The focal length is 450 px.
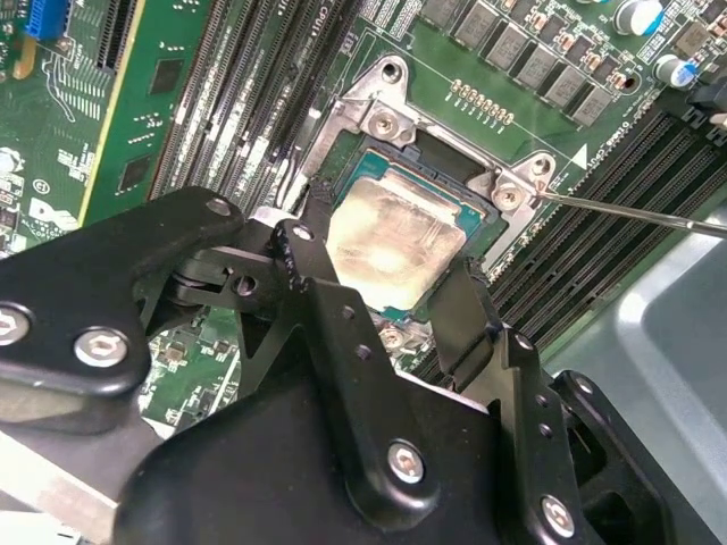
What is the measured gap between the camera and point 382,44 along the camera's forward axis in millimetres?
123

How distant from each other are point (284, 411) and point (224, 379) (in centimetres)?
14.3

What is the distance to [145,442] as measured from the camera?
0.061 metres

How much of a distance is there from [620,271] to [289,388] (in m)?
0.142

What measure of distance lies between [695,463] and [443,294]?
0.086m

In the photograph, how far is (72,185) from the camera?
14.8cm

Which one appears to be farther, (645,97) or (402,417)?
(645,97)

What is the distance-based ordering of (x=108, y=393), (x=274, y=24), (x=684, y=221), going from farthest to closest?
(x=274, y=24), (x=684, y=221), (x=108, y=393)

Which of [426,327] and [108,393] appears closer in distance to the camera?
[108,393]

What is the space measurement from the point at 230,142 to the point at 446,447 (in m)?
0.107

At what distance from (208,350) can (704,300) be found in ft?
0.606

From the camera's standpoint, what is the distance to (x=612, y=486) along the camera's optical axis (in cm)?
9.2

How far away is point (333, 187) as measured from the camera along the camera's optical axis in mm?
144

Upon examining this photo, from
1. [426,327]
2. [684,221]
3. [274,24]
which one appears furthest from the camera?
[426,327]

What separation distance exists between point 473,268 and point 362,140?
54 millimetres

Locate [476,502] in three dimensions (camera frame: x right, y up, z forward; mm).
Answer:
(18, -36, 70)

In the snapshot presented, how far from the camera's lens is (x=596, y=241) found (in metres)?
0.157

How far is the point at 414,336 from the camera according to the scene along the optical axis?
0.179 meters

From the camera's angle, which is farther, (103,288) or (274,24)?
(274,24)

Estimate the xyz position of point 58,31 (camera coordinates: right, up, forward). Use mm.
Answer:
(-81, 64, 120)

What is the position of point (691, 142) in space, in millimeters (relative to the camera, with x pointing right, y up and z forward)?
(101, 39, 136)

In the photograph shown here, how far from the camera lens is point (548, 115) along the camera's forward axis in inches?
5.25

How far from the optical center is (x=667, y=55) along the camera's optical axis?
0.125 meters
